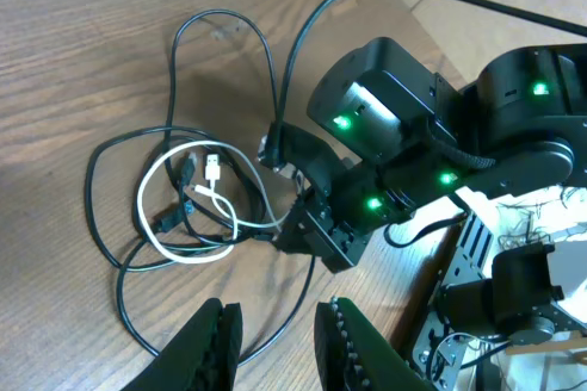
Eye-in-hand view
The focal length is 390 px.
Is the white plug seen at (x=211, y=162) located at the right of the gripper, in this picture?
no
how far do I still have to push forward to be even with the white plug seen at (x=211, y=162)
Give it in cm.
about 30.5cm
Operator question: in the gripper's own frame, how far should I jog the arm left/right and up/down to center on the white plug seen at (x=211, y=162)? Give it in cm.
7.1cm left and 8.9cm down
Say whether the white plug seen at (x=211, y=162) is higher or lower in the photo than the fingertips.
higher
